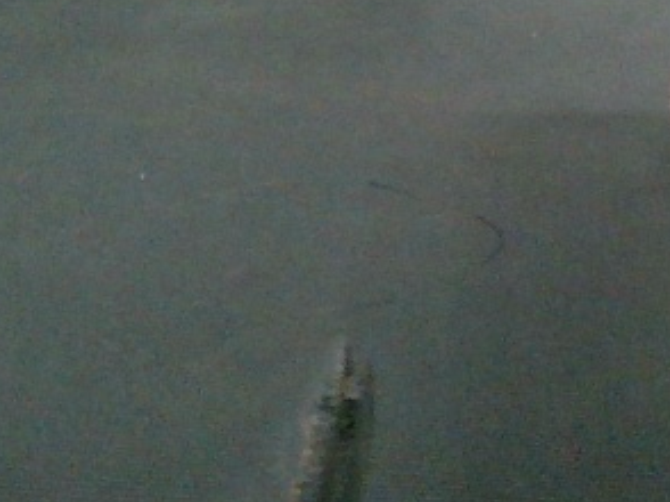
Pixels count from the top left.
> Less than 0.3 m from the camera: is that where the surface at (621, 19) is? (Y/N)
N
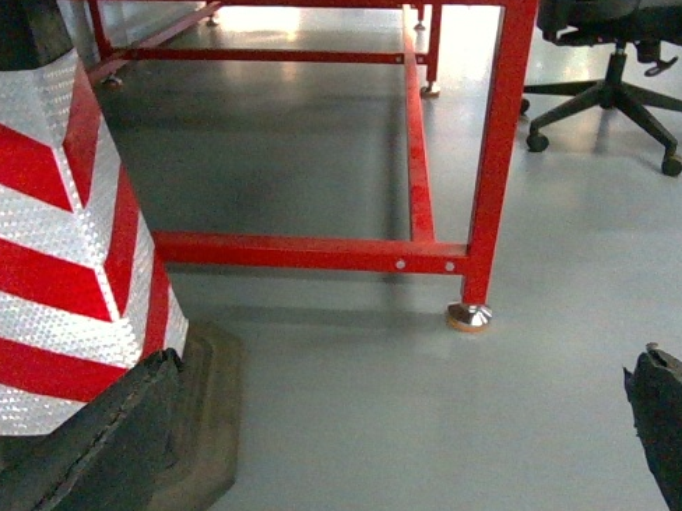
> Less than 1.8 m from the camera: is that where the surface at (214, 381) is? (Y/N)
Y
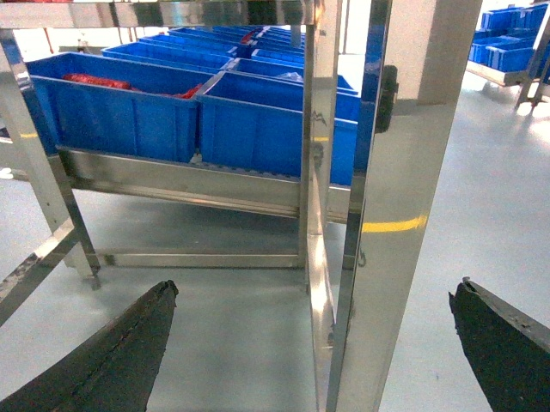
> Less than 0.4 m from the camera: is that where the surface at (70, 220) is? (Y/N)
N
